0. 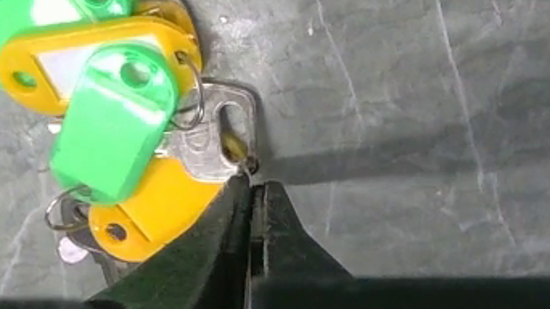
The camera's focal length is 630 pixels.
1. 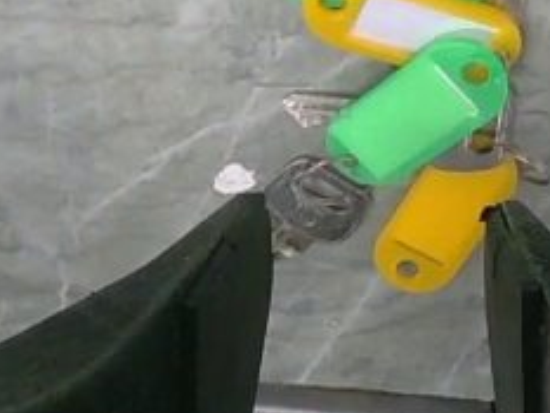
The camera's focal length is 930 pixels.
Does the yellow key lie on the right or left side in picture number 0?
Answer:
left
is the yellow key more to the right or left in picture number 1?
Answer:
right
